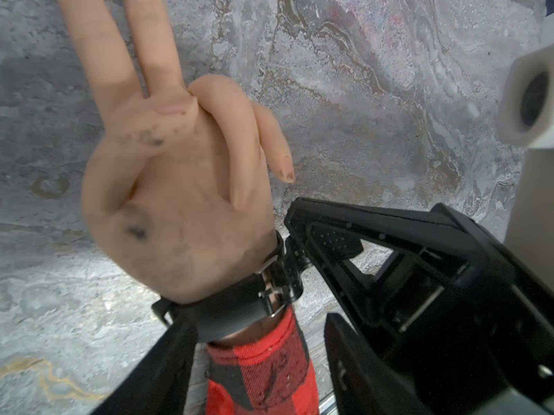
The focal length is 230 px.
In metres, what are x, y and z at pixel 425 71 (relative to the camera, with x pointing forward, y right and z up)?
(0.243, 0.151, 0.131)

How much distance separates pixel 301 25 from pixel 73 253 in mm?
197

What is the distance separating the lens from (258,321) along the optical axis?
12.2cm

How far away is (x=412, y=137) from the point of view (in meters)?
0.250

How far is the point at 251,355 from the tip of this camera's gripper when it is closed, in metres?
0.041

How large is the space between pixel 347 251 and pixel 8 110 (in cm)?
17.9

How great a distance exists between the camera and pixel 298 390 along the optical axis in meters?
0.145

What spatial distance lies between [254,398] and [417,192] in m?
0.247

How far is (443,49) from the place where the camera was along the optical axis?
0.829 feet

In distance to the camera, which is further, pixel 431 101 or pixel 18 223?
pixel 431 101

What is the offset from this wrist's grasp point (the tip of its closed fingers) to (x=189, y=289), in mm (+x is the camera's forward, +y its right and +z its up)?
(10, -34, 10)

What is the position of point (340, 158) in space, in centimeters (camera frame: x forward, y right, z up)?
(20.3, 5.4, 4.0)

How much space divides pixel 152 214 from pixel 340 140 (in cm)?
16.0

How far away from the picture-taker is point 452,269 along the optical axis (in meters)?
0.099

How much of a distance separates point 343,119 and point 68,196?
194 millimetres

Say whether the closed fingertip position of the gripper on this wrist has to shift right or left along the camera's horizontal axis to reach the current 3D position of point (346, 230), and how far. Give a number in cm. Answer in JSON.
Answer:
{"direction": "right", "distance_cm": 4.0}

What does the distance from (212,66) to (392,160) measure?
18.9cm

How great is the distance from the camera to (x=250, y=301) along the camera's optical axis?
11.4 centimetres

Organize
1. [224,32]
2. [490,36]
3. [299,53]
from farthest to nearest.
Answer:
1. [490,36]
2. [299,53]
3. [224,32]

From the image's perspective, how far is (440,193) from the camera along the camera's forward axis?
0.297 meters

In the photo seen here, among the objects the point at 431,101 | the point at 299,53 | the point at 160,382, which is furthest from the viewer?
the point at 431,101

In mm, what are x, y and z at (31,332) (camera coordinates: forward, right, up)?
(114, -127, -61)

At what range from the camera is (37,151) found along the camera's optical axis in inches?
4.01

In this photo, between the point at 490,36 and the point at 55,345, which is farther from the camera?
the point at 490,36

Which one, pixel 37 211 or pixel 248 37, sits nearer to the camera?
pixel 37 211

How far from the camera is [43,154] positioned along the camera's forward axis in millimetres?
103

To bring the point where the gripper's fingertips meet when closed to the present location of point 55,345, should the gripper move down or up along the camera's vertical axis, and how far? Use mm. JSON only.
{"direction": "down", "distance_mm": 24}
